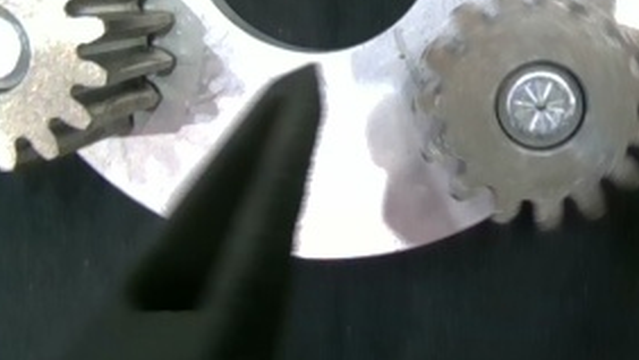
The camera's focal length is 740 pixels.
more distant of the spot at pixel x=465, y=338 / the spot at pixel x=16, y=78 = The spot at pixel x=465, y=338
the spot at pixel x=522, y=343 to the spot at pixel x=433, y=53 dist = 7.6 centimetres
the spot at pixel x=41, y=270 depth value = 18.5 centimetres
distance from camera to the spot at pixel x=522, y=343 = 16.3 centimetres
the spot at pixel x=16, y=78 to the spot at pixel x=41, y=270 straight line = 6.4 centimetres
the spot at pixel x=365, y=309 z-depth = 16.9 centimetres
